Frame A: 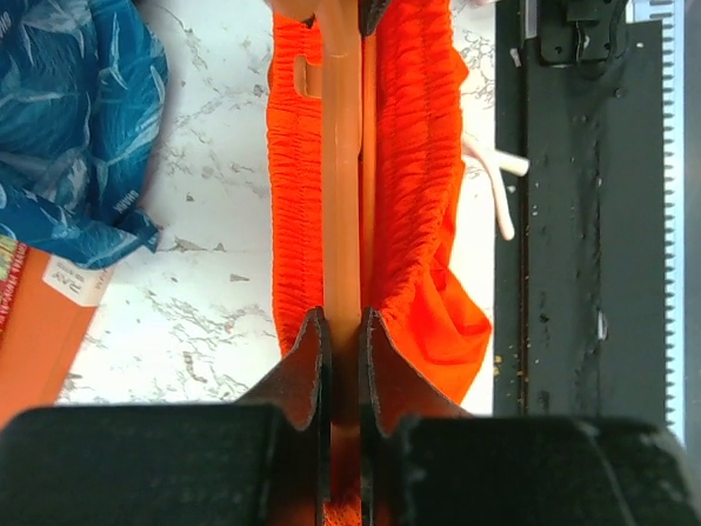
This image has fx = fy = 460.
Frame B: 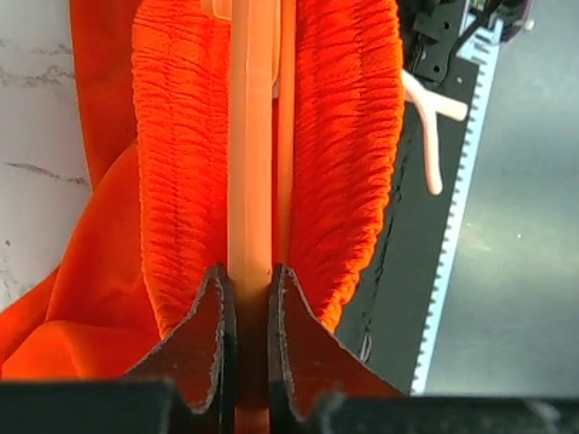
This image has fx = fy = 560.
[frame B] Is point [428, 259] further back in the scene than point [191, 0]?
yes
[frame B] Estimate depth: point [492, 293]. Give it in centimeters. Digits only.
50.7
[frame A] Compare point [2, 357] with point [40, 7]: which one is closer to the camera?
point [40, 7]
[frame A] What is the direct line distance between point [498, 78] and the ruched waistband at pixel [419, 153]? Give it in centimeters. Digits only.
28.2
